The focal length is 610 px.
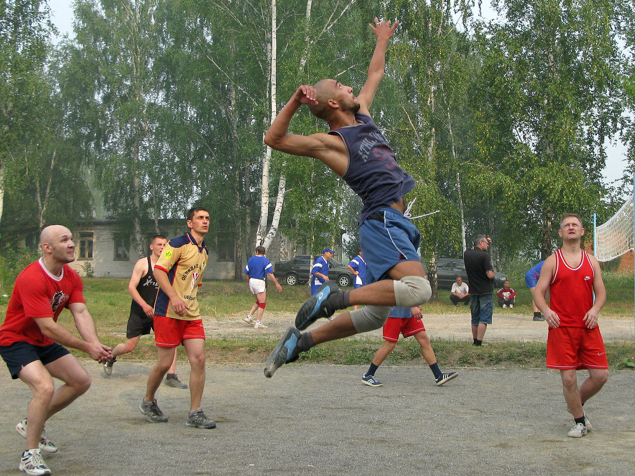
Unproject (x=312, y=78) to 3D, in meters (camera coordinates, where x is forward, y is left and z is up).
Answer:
(26.51, 0.22, 6.97)

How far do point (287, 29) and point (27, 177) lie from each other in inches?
694

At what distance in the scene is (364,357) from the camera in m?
10.1

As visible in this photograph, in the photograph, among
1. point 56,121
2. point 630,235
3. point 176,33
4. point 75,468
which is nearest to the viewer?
point 75,468

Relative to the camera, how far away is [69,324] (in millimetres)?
14167

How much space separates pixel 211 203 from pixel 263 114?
325 inches

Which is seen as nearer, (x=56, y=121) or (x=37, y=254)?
(x=37, y=254)

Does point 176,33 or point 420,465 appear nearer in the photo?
point 420,465

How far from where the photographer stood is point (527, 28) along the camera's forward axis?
2619 cm

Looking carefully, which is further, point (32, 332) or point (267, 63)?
point (267, 63)

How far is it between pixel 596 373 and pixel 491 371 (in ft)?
11.3

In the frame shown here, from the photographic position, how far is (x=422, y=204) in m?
24.0

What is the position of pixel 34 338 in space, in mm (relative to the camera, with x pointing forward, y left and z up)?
(5051, 2363, -839)

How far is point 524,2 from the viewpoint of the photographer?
25990 mm

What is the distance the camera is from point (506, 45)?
2559cm

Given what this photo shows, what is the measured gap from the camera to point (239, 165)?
3731 cm

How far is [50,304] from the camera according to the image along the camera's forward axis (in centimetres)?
500

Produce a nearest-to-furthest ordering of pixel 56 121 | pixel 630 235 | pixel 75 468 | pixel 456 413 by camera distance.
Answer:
pixel 75 468 → pixel 456 413 → pixel 630 235 → pixel 56 121

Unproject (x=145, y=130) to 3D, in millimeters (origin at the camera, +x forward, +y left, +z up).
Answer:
(38767, 11019, 6861)

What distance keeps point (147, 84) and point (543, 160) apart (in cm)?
2468

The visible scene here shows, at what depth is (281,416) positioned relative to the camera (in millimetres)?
6383

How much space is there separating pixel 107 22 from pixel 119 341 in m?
34.5

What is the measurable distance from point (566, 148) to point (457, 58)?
231 inches
